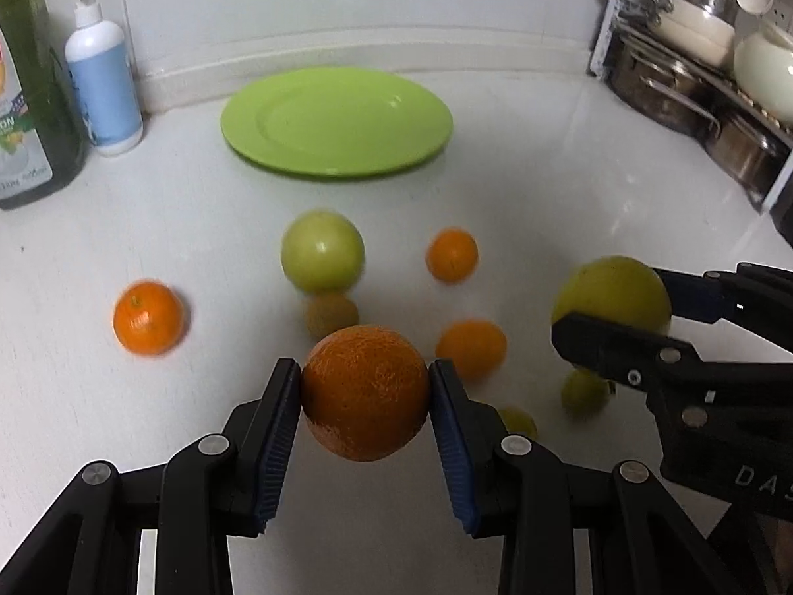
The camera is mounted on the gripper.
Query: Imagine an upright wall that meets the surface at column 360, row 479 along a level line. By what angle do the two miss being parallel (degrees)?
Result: 90 deg.
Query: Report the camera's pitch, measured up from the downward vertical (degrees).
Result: 38 deg.
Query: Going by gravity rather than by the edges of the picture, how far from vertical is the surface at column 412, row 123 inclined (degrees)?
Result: 74 deg.
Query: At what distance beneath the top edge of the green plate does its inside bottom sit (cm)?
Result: 1.6 cm.
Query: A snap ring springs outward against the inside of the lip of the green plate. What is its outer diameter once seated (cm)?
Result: 19.6 cm.
